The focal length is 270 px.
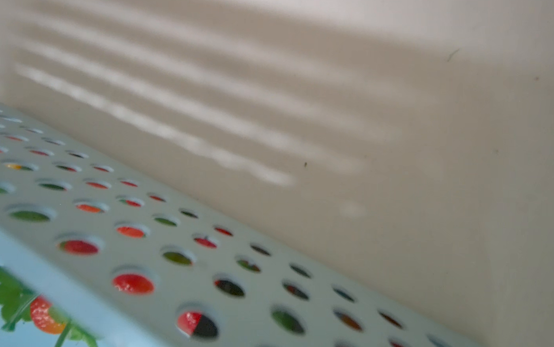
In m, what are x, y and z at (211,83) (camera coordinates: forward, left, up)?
(0.123, 0.032, 0.041)

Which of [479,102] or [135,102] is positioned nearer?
[479,102]

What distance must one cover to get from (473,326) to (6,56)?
10.52 inches

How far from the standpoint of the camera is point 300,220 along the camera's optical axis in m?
0.118

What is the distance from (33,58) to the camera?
0.138 metres

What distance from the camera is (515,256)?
4.23 inches

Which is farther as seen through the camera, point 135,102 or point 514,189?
point 135,102

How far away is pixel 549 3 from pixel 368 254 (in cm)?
11.1

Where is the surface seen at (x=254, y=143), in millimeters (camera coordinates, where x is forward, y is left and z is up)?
(120, 11, 13)

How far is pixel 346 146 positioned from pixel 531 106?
0.217ft

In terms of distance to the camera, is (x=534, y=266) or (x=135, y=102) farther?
(x=135, y=102)

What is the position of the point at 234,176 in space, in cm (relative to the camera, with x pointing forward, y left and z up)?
(12.2, 2.0, -0.1)

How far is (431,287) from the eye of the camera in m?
0.112

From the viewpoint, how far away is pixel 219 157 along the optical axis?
123mm

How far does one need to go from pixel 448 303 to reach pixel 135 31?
0.181 m

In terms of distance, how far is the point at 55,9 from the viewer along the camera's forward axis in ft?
0.445

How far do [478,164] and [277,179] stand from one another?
0.250 feet

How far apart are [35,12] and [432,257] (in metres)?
0.238

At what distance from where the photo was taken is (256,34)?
0.119 meters

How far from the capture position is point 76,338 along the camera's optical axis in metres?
0.132

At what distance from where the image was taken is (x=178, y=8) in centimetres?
12.5
